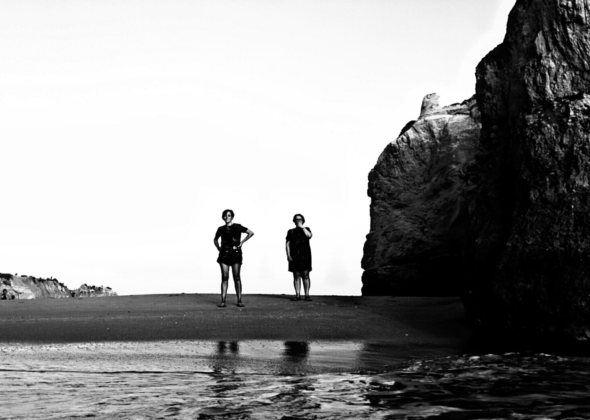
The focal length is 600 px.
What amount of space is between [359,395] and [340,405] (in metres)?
0.42

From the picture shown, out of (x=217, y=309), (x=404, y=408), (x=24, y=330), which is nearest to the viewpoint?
(x=404, y=408)

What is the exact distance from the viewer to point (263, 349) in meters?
8.27

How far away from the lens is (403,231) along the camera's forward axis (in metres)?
18.7

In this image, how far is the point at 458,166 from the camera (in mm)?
18344

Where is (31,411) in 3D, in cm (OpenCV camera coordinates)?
(-171, 131, 392)

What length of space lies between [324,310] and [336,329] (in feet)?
4.82

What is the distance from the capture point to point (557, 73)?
28.6 ft

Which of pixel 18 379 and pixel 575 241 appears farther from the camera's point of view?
pixel 575 241

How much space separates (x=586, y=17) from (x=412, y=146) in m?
11.9

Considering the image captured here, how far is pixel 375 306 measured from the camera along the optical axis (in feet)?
40.4

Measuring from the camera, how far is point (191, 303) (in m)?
13.2

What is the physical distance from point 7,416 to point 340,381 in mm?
2675

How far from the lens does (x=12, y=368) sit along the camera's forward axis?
20.7ft

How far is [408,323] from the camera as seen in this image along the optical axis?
35.4 feet

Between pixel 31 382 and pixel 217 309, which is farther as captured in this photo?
pixel 217 309

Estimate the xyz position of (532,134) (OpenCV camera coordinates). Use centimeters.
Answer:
(335, -107, 851)

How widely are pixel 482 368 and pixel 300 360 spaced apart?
7.32 ft

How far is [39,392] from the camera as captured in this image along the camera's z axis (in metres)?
4.70

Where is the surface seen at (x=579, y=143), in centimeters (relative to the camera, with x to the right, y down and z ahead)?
(379, -88, 803)

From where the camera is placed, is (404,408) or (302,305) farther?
(302,305)

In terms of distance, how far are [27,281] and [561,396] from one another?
74.7 feet

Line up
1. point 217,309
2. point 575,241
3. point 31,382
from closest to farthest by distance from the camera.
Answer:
point 31,382, point 575,241, point 217,309
